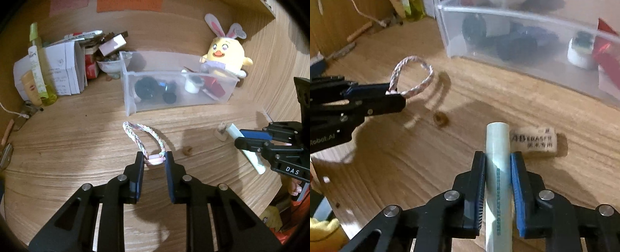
I want to know how far the pale green tube near (497, 203) is from point (350, 61). (Unit: cm) A rough figure will do. Number only.
Answer: 39
What's nearer the camera in this picture, point (346, 183) or point (333, 121)?
Answer: point (333, 121)
Depth to the pale green tube near (497, 203), please. (Unit: cm) A rough figure will do. Number only.
Answer: 10
I wonder if point (350, 61) is further away from the camera than point (508, 3).
Answer: Yes
Depth estimate for point (384, 176), please. (Unit: cm) A rough figure will do. Number only.
Answer: 16
Which is the more faraway one, point (407, 216) or point (425, 169)?
Answer: point (425, 169)
Give the 3D distance separating point (508, 3) and point (346, 183). (Unit: cm) A rough figure will do. Number only.
Answer: 36
Let me check the distance from point (407, 216) to point (333, 121). (Unit: cm) A rough figure will do. Number only.
Answer: 9
